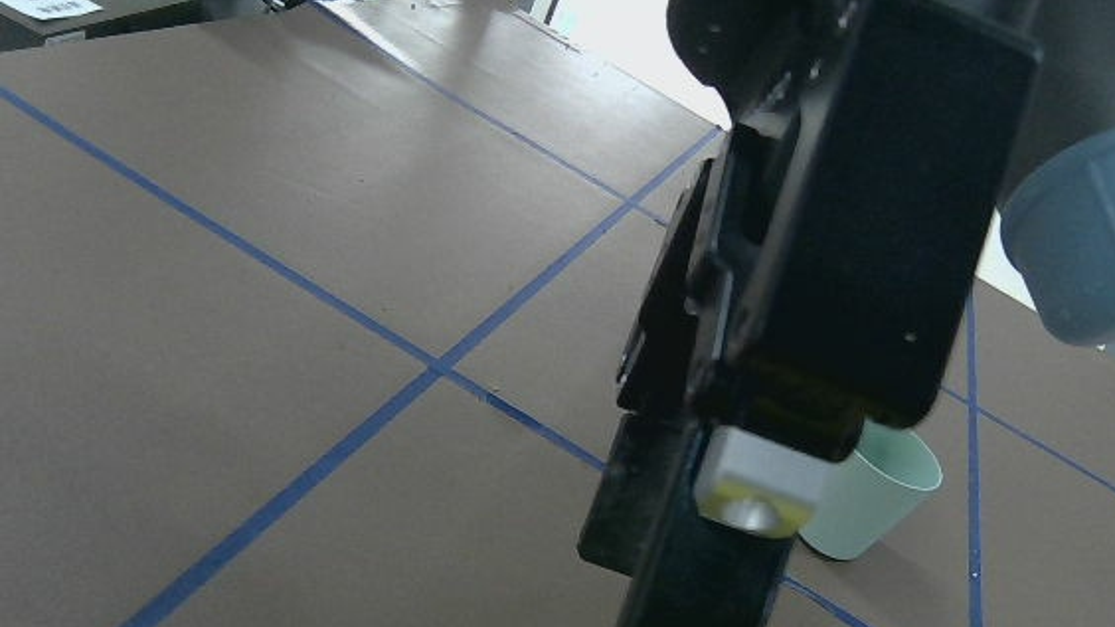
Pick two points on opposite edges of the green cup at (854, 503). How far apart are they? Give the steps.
Physical size ≈ 10.6 cm
Endpoints: (811, 546), (919, 439)
Size in pixels = √((919 − 811)² + (546 − 439)²) = 152 px
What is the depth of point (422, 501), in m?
0.50
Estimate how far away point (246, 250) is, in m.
0.61
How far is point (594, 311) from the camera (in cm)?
74.5
